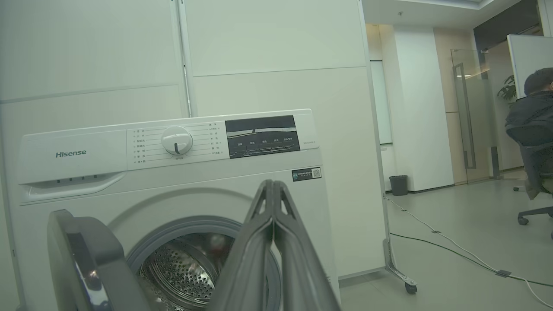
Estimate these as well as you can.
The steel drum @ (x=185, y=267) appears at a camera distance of 67 centimeters.
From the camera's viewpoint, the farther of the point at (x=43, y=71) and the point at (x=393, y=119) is the point at (x=393, y=119).
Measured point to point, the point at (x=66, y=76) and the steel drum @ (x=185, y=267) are 93 centimeters apart.
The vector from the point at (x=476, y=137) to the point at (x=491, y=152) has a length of 36 centimeters.
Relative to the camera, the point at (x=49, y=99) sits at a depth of 83 centimeters.
